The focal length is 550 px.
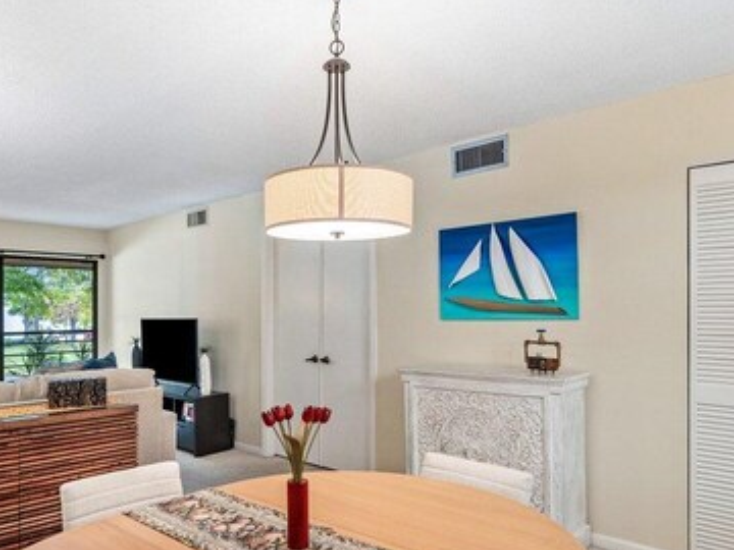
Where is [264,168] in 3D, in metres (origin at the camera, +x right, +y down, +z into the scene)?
(-0.88, -0.87, 4.51)

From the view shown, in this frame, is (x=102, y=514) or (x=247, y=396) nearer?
(x=102, y=514)

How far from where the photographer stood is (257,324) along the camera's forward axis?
5250 millimetres

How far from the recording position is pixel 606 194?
3.50 m

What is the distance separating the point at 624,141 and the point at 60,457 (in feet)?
11.9

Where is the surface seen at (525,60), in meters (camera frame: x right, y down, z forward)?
(0.71, -1.01, 2.87)

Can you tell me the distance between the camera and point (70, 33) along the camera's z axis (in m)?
2.26

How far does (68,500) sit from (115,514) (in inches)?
6.2

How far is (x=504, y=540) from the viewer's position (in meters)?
1.52

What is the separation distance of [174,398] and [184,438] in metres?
0.49

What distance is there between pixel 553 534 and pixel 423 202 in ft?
9.66

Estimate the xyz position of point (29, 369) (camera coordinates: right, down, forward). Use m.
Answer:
(-4.29, 1.20, 6.28)

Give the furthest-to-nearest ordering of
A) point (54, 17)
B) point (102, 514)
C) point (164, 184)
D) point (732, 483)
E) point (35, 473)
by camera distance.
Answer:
point (164, 184)
point (732, 483)
point (35, 473)
point (54, 17)
point (102, 514)

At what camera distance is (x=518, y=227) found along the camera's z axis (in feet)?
12.3

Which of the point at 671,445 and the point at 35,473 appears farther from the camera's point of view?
the point at 671,445

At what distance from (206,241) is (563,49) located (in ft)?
13.3

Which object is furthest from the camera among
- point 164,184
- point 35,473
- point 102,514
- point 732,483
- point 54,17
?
point 164,184

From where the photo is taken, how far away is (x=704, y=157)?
128 inches

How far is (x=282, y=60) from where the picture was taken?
8.74 feet

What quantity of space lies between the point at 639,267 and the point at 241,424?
12.2ft

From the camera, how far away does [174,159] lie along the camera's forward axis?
4.15 metres

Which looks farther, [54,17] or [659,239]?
[659,239]

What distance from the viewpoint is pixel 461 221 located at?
403cm
